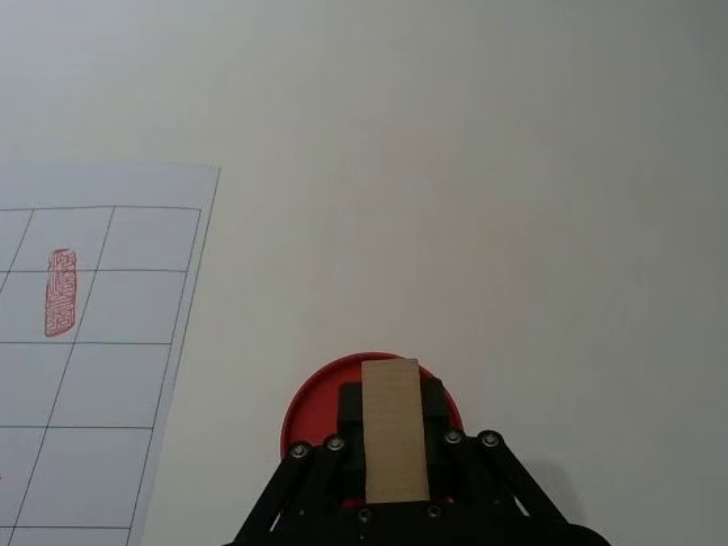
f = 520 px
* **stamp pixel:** (392, 431)
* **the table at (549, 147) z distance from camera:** 0.260 meters
